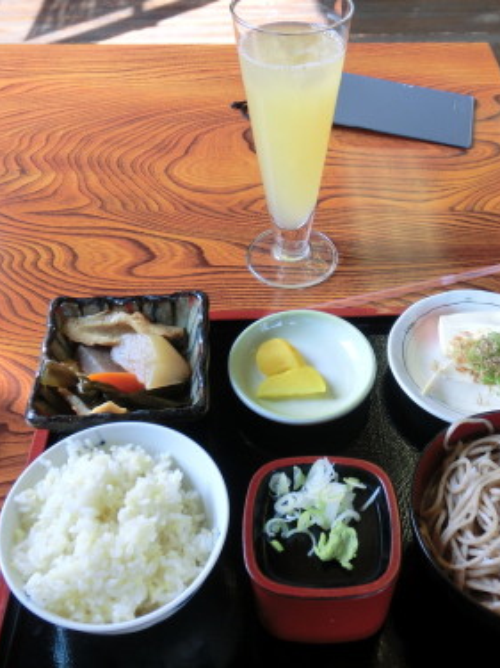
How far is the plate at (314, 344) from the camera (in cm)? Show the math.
Opposite edges: (227, 367), (377, 367)
Real size: about 10.8 cm
Size in the image = 377 - 227 = 150 px
Focal length: about 720 px
Distance from the camera = focal length * real size / size in the image = 720 * 10.8 / 150 = 51.8 cm
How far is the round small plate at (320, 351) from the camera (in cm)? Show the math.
Opposite edges: (227, 367), (377, 367)
Real size: about 10.8 cm
Size in the image = 377 - 227 = 150 px
Distance from the camera = focal length * real size / size in the image = 720 * 10.8 / 150 = 51.8 cm
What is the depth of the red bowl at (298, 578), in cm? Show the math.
Opposite edges: (321, 457), (321, 643)
Real size: about 10.6 cm
Size in the image = 643 - 457 = 186 px
Distance from the camera = focal length * real size / size in the image = 720 * 10.6 / 186 = 41.0 cm
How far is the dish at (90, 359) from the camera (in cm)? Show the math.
Opposite edges: (37, 366), (209, 364)
Real size: about 12.2 cm
Size in the image = sqrt((209 - 37)^2 + (366 - 364)^2) = 172 px
Distance from the camera = focal length * real size / size in the image = 720 * 12.2 / 172 = 51.1 cm
